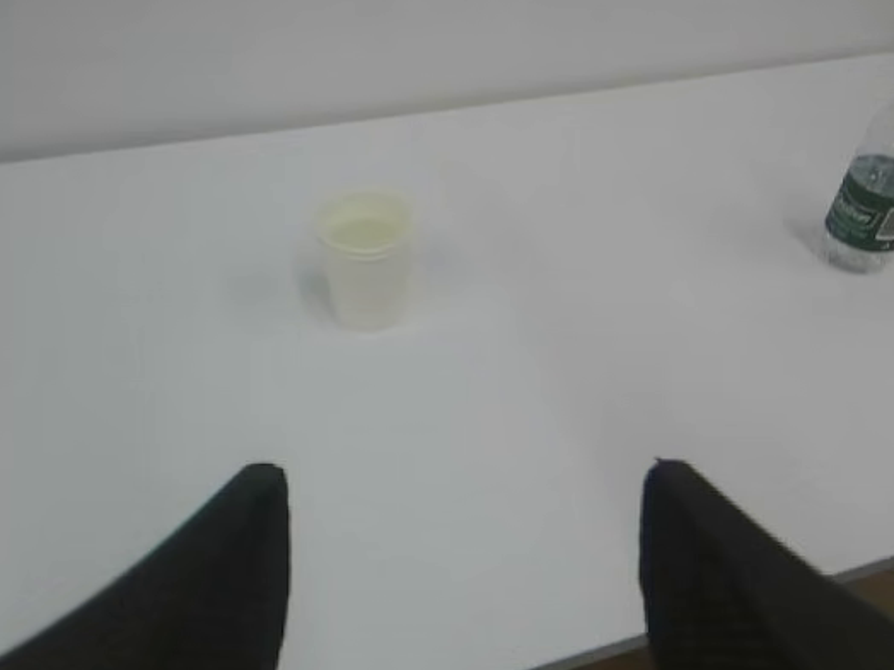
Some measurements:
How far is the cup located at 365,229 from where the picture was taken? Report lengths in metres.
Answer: The depth is 0.649 m.
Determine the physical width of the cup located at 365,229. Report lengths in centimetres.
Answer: About 6.0 cm, judging by the image.
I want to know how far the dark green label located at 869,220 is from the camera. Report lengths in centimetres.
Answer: I'd estimate 65.4 cm.
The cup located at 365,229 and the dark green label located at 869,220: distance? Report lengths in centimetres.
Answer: About 39.0 cm.
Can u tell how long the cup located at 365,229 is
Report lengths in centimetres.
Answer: Roughly 10.3 cm at its longest.
